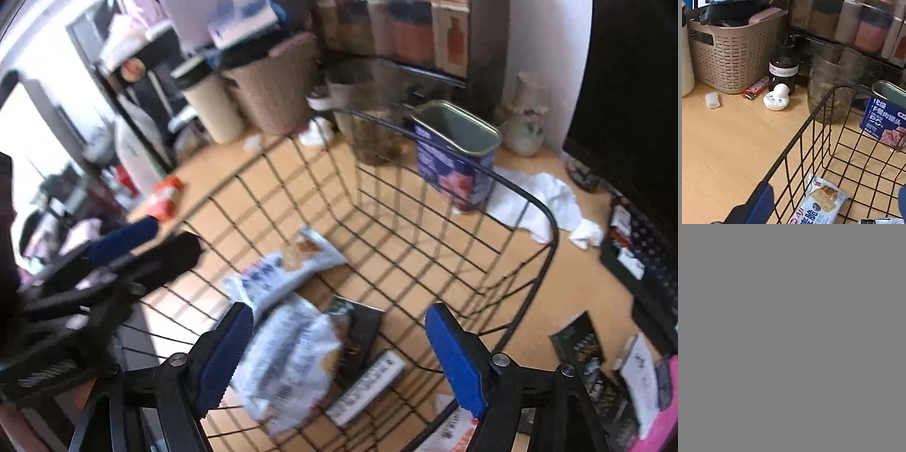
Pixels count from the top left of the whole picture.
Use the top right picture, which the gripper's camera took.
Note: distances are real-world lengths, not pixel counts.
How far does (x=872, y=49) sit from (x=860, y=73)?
0.05 m

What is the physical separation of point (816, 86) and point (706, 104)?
0.635 ft

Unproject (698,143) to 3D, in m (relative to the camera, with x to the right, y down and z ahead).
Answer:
(-0.141, 0.042, 0.282)

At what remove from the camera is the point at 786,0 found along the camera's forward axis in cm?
36.2

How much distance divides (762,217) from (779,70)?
0.906 ft

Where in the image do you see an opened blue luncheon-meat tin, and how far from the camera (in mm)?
(888, 119), 283 mm

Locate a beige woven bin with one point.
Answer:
(735, 50)

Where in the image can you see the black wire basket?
[803,136]

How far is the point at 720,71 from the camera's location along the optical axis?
1.103ft

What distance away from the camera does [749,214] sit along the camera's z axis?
3.24 inches

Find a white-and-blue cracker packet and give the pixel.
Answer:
[815,217]

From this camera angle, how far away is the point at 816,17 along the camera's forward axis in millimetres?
322

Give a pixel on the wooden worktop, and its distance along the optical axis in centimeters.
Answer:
[700, 143], 28.3 centimeters

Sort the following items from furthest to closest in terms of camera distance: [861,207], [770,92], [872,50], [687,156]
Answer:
[770,92] → [872,50] → [687,156] → [861,207]

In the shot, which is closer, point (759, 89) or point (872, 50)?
point (872, 50)

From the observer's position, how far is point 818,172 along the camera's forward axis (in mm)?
267

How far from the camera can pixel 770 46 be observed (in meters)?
0.36

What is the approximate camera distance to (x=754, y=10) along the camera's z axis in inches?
12.23

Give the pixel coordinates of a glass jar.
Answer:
(821,77)

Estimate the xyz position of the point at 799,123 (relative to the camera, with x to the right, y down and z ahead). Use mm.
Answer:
(8, 17, 330)

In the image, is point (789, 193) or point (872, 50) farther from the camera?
point (872, 50)

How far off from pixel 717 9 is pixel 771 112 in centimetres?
18.4

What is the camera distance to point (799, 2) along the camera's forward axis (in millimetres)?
321
